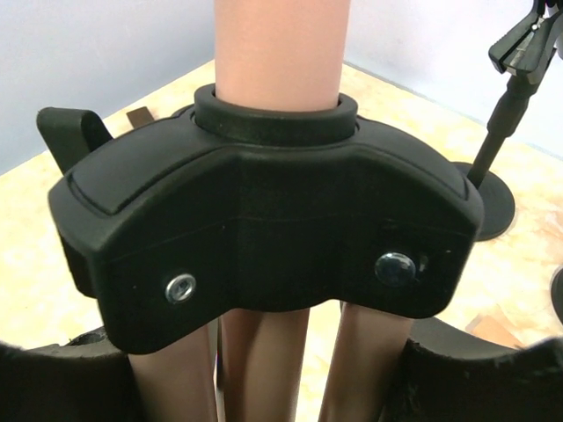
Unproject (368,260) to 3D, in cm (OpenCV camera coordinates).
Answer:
(1.6, 0.9, 6.9)

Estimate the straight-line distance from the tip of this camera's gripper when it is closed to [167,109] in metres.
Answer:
0.480

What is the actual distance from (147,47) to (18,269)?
1.266ft

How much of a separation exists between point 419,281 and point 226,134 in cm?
4.3

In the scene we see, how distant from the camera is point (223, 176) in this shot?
5.9cm

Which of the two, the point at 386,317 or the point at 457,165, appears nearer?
the point at 386,317

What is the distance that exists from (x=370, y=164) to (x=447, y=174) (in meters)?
0.015

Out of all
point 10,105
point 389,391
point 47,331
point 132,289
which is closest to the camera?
point 132,289

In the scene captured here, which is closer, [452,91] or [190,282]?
[190,282]

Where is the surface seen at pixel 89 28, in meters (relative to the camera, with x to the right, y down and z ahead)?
(-0.266, -0.253, 0.532)

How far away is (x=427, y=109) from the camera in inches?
21.47

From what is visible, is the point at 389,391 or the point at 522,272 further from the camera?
the point at 522,272

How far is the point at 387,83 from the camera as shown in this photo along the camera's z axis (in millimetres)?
586

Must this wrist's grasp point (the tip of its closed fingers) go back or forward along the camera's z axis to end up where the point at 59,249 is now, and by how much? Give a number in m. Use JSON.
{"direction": "forward", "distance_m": 0.270}

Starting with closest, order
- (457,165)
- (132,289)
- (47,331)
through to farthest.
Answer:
(132,289) < (47,331) < (457,165)

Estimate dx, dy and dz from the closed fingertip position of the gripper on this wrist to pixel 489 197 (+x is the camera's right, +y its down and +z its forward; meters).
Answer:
(0.234, -0.037, 0.270)

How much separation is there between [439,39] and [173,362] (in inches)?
22.72

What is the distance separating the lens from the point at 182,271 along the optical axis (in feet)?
0.199

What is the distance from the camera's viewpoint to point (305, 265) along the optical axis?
69mm

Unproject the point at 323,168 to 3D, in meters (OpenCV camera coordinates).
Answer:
(0.007, -0.007, 0.061)

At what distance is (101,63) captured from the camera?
22.38 inches

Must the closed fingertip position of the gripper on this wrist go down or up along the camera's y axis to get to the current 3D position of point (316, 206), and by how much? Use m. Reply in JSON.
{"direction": "up", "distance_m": 0.022}

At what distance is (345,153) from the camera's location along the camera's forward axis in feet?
0.202

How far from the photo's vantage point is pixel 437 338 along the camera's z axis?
0.074 meters

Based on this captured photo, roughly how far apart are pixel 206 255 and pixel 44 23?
0.572 meters

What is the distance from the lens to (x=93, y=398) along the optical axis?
53 millimetres
